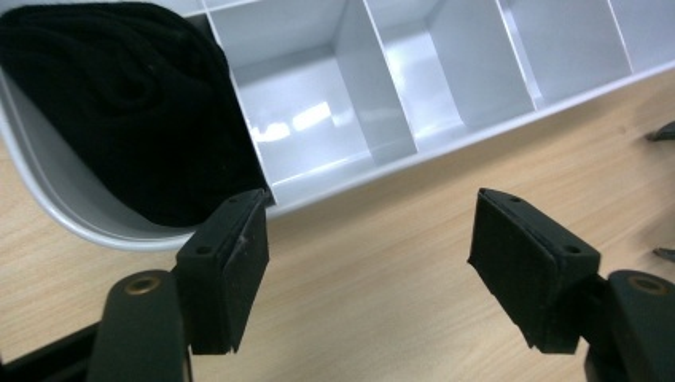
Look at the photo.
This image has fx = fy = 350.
Question: Find the depth of the spot at 155,161. Measure in centimeters. Answer in a sentence.
Answer: The range from the camera to the spot at 155,161 is 12.5 centimetres.

Question: Quick one: depth of the spot at 484,174, in centimeters? Answer in a sentence.
Answer: The estimated depth of the spot at 484,174 from the camera is 21.3 centimetres.

Question: Depth ordering question: the spot at 112,113 in front of the spot at 503,153 relative to the camera? True or false?
Answer: true

Question: Estimate the camera's range to the spot at 335,352. Measure in centimeters. Answer in a sentence.
Answer: The distance between the lens and the spot at 335,352 is 18.8 centimetres.

Question: What's the depth of the spot at 300,312 in this frame, in centimeters? Answer in a sentence.
Answer: Measured from the camera, the spot at 300,312 is 18.5 centimetres away.

